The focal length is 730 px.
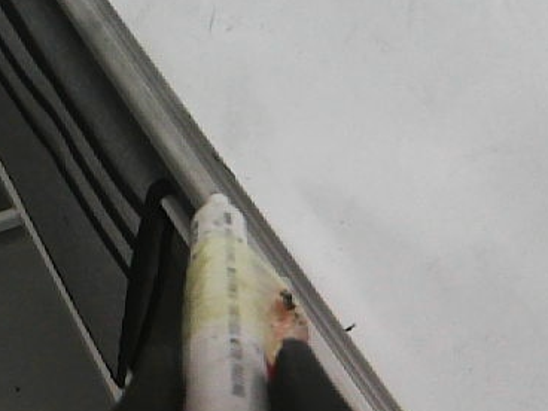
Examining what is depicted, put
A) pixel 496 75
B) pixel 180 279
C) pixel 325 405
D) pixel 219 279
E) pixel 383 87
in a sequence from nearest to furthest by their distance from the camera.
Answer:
pixel 325 405 < pixel 219 279 < pixel 496 75 < pixel 383 87 < pixel 180 279

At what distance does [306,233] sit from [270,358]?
0.156m

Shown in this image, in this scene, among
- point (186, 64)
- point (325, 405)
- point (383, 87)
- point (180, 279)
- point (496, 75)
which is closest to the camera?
point (325, 405)

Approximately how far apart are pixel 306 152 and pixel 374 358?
7.9cm

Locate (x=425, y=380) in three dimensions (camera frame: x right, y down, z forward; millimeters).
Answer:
(50, 58, 246)

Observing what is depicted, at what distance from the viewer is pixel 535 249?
22.8 cm

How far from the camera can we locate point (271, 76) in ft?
0.947

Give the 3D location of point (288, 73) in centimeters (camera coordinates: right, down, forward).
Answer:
(0.5, -5.1, 28.4)

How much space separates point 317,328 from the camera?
0.269 metres

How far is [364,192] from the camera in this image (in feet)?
0.861

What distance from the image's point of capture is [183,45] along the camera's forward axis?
1.038 feet

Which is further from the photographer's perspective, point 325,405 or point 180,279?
point 180,279

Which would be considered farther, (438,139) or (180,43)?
(180,43)

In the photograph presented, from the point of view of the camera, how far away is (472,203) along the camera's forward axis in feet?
0.788

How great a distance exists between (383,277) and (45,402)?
0.995 metres

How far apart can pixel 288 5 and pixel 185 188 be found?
86 mm

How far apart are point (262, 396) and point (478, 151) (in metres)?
0.158

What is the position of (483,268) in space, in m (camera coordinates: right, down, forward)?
(0.066, 0.020, 0.237)

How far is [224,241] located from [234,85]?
0.494 feet

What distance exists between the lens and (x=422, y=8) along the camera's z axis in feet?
0.834

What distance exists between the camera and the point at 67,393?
1.140 metres

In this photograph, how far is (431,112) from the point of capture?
250 mm

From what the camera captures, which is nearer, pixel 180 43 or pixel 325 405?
pixel 325 405
